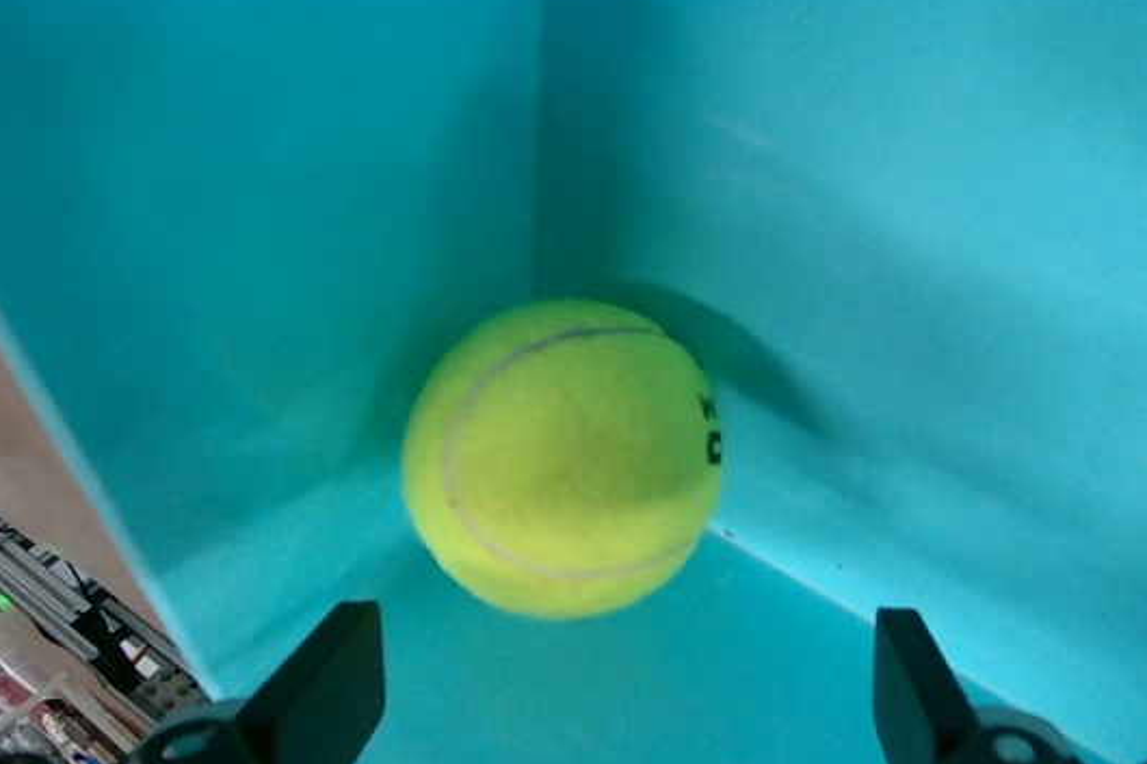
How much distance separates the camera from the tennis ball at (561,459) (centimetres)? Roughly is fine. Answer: approximately 15 cm
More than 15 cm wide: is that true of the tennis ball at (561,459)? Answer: no
